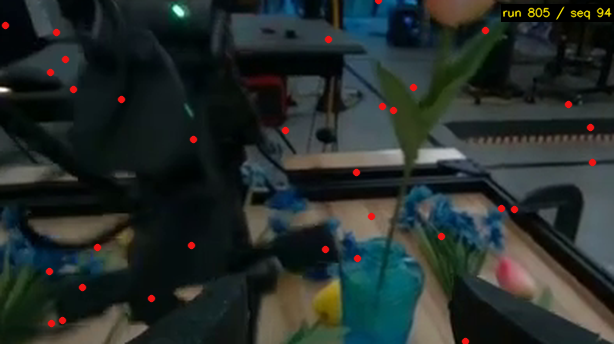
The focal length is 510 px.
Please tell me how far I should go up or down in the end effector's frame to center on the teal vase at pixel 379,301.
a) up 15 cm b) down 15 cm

b

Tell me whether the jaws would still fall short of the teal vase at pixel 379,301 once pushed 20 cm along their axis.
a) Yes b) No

a

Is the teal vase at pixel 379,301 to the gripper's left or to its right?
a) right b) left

a

